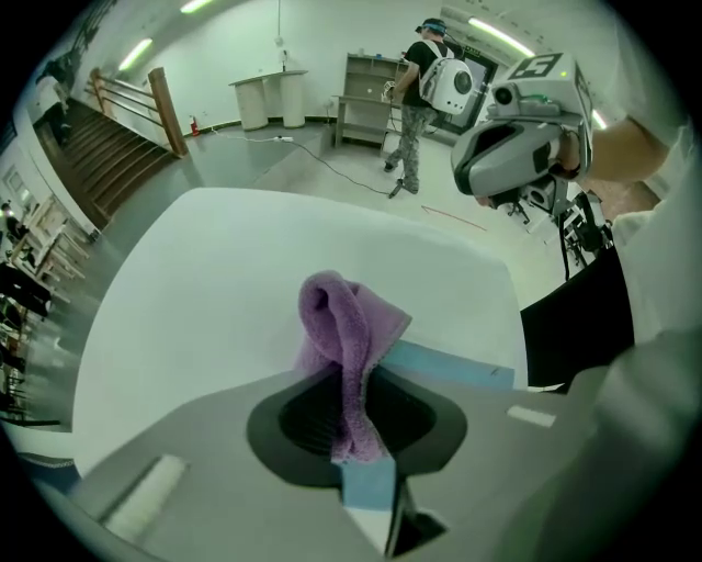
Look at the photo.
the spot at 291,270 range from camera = 17.2 cm
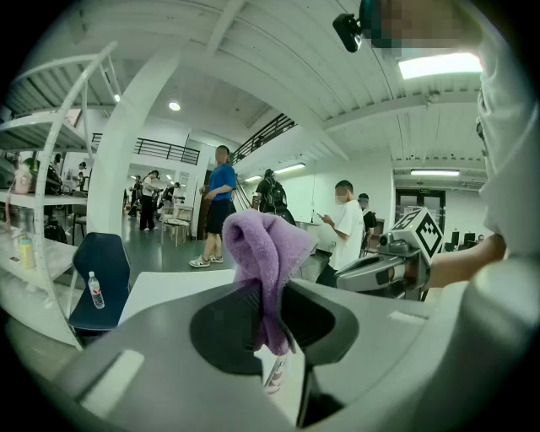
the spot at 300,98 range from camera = 150.7 cm
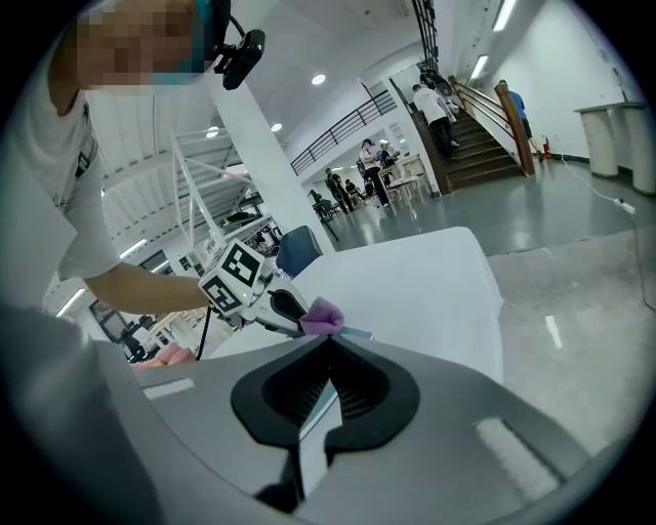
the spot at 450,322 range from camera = 18.0 cm
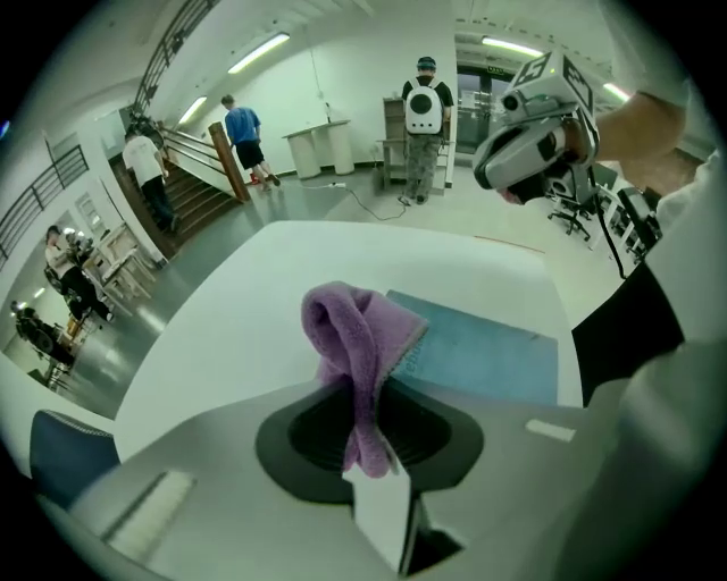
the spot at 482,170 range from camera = 11.8 cm
